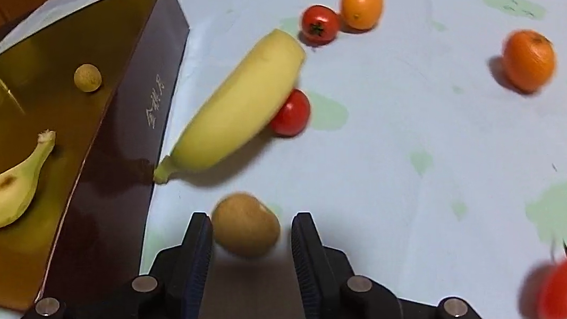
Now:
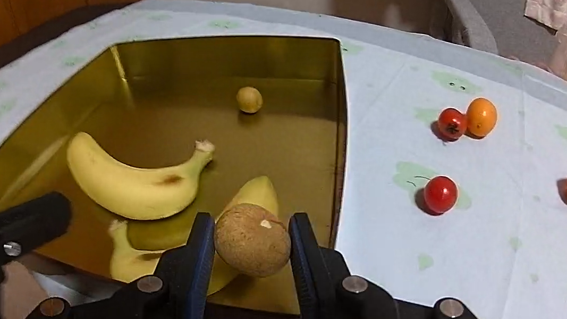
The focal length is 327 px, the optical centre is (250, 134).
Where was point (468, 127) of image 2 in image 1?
[346, 22]
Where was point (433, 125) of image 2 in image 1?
[299, 32]
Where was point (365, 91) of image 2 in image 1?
[222, 19]
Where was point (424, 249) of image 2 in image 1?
[272, 195]
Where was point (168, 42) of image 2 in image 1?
[27, 41]
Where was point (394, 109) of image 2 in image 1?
[253, 28]
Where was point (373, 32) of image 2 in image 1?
out of view
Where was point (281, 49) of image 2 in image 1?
[121, 7]
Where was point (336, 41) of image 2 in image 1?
out of view
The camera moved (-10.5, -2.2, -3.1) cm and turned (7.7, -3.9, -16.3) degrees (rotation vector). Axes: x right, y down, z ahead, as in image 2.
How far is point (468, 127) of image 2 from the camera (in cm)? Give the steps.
In image 1: (346, 22)
Lens distortion: too large to triangulate
Estimated depth ≈ 26.5 cm
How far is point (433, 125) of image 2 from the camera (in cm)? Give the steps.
In image 1: (299, 32)
Lens distortion: too large to triangulate
Estimated depth ≈ 28.4 cm
